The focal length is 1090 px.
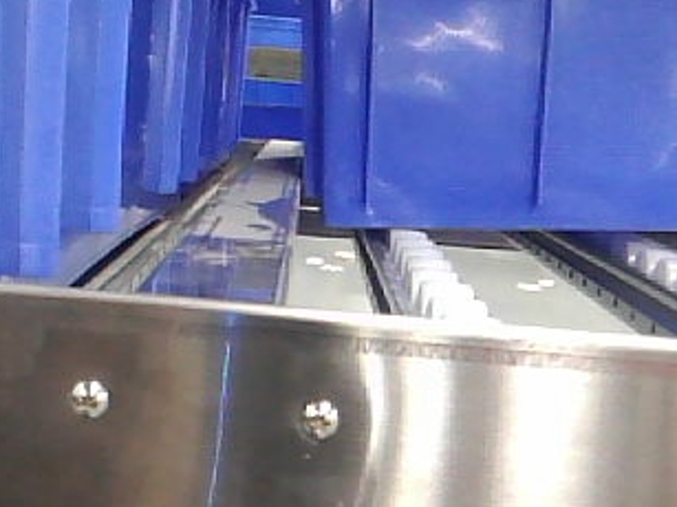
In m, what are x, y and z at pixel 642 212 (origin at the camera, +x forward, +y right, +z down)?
(0.653, 0.177, -0.023)

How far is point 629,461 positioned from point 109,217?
0.204 metres

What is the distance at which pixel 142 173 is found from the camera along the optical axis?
1.873ft

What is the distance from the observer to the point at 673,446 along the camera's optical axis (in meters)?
0.265

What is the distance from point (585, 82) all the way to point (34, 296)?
1.484 feet

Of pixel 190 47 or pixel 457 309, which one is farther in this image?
pixel 190 47

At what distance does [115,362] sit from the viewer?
25.4 cm

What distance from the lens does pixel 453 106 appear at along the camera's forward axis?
63.4 cm

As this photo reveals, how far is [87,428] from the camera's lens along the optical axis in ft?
0.840

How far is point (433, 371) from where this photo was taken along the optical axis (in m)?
0.259

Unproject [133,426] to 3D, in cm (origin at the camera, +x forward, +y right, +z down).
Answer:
(25.7, -4.9, 4.2)

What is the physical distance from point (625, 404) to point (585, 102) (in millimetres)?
400

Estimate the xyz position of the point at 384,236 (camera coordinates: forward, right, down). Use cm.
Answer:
(66.3, 2.8, -1.0)

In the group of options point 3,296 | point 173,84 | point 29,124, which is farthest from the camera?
point 173,84

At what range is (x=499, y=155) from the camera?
0.642m

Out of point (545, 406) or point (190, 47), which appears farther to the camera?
point (190, 47)

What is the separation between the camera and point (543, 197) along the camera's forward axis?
647 mm

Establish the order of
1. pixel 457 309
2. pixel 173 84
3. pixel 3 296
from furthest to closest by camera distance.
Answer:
pixel 173 84, pixel 457 309, pixel 3 296

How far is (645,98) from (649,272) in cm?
10.0

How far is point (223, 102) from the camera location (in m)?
0.855

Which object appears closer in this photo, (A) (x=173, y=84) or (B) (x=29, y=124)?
(B) (x=29, y=124)

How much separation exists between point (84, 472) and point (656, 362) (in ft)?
0.456

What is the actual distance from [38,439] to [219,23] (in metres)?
0.558
